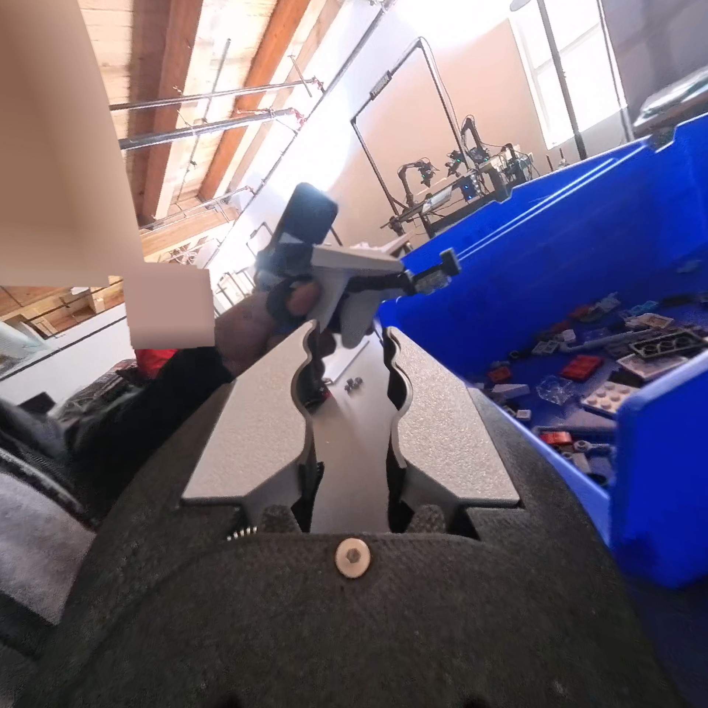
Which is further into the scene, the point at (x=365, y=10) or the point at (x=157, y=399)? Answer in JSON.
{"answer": "point at (x=365, y=10)"}

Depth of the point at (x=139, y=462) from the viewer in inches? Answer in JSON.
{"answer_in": 11.8}

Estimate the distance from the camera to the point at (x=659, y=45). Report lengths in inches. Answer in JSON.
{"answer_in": 83.6}

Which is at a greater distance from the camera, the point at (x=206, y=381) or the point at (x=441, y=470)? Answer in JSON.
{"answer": "point at (x=206, y=381)"}

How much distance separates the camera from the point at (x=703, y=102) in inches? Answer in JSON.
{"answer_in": 46.0}

